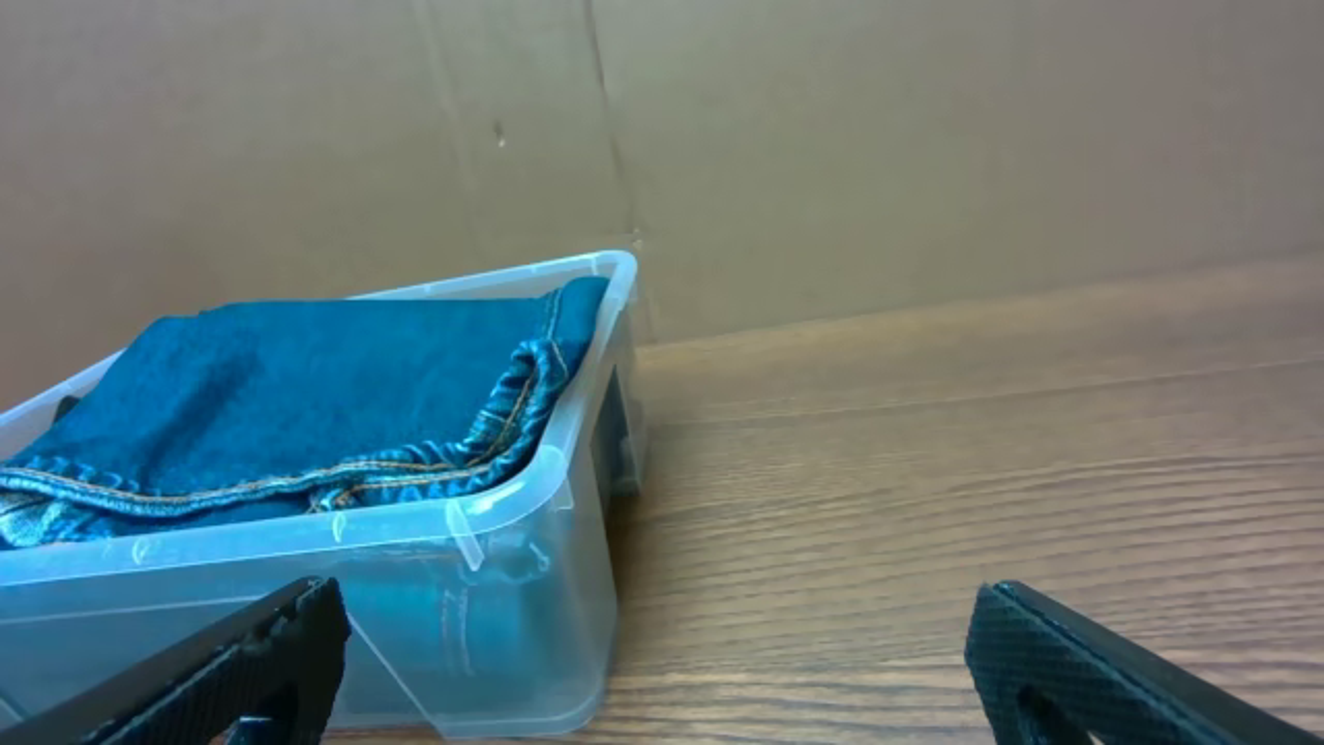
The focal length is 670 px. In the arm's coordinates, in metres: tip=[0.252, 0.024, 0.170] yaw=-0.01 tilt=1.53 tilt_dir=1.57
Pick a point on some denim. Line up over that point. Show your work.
Denim: pixel (278, 410)
Going straight down, the gripper lands: below the image
Gap right in the image ≈ -0.218 m
Gap up in the image ≈ 0.235 m
Image right, in the arm's axes = (cos(yaw), sin(yaw)) = (cos(-0.01), sin(-0.01)) = (1.000, -0.010)
Image up, in the arm's axes = (-sin(yaw), cos(yaw)) = (0.010, 1.000)
Move = gap right × image right + gap up × image up = -0.218 × (1.000, -0.010) + 0.235 × (0.010, 1.000) = (-0.216, 0.237) m
New position = tip + move = (0.252, 0.024) + (-0.216, 0.237) = (0.036, 0.261) m
Distance to move = √((-0.216)² + 0.237²) = 0.321 m
Lined up before moving (within 0.02 m)? 0.321 ≥ 0.02, so no
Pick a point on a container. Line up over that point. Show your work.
Container: pixel (470, 572)
Going straight down, the gripper lands: below the image
Gap right in the image ≈ -0.084 m
Gap up in the image ≈ 0.110 m
Image right, in the arm's axes = (cos(yaw), sin(yaw)) = (cos(-0.01), sin(-0.01)) = (1.000, -0.010)
Image up, in the arm's axes = (-sin(yaw), cos(yaw)) = (0.010, 1.000)
Move = gap right × image right + gap up × image up = -0.084 × (1.000, -0.010) + 0.110 × (0.010, 1.000) = (-0.083, 0.111) m
New position = tip + move = (0.252, 0.024) + (-0.083, 0.111) = (0.169, 0.135) m
Distance to move = √((-0.083)² + 0.111²) = 0.139 m
Lined up before moving (within 0.02 m)? 0.139 ≥ 0.02, so no
